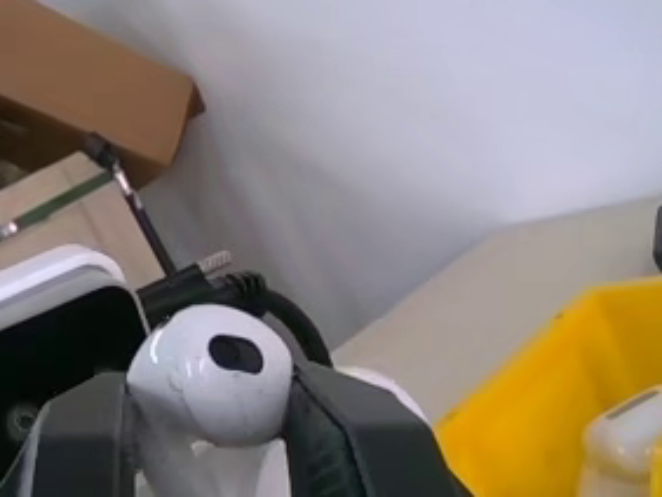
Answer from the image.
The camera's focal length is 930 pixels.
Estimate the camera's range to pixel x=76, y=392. 8.9 cm
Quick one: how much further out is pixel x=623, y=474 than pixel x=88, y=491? 33.4 cm
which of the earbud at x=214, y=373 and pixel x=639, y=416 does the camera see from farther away pixel x=639, y=416
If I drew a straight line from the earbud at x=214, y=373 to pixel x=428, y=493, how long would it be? 3.1 cm
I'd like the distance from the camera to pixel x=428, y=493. 7.1 cm
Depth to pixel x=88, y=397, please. 8.8 cm
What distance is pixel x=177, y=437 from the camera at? 9.9 cm
